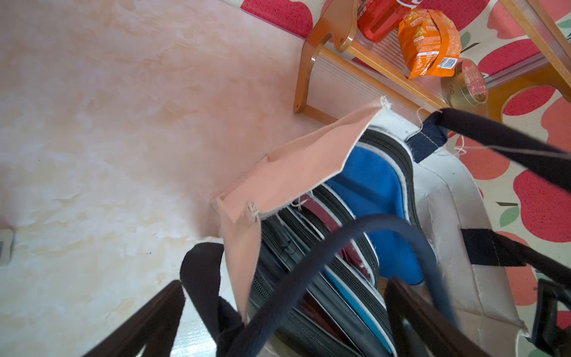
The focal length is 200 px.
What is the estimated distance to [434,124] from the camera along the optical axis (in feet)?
0.581

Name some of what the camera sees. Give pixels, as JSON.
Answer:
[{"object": "navy strap", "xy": [339, 241]}]

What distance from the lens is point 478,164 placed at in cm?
66.8

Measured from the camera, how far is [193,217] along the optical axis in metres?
0.321

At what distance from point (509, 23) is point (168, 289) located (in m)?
0.828

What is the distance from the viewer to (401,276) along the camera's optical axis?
9.24 inches

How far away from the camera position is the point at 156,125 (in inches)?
12.75

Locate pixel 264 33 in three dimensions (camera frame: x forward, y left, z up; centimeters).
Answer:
(45.1, 3.9, 29.9)

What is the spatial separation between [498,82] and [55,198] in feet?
3.544

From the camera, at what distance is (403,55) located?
38.2cm

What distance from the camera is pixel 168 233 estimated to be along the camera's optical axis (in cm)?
30.3

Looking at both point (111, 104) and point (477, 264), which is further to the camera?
point (111, 104)

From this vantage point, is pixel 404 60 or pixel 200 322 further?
pixel 404 60

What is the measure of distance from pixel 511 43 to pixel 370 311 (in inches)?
30.87

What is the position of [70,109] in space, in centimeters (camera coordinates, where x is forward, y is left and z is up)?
(28.1, 29.8, 8.7)

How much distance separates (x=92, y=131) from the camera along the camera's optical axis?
0.941ft

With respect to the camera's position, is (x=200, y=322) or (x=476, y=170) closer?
(x=200, y=322)

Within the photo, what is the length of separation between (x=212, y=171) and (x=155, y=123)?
0.368ft
